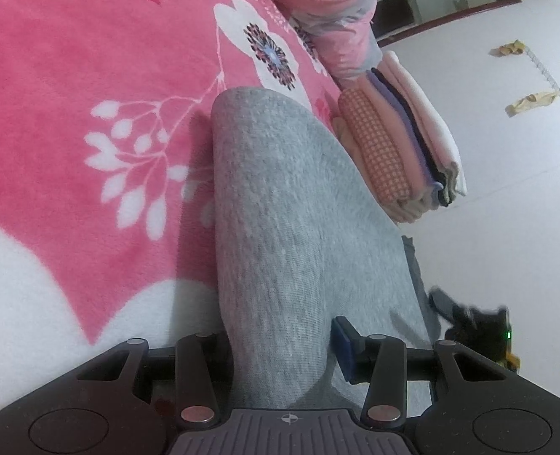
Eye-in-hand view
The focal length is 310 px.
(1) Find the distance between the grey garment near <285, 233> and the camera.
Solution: 125 mm
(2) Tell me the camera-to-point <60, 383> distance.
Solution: 61 mm
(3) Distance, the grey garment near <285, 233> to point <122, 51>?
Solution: 140 mm
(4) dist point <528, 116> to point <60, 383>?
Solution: 1996 mm
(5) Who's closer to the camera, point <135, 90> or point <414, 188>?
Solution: Point <135, 90>
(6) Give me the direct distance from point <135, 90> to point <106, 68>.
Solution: 22 mm
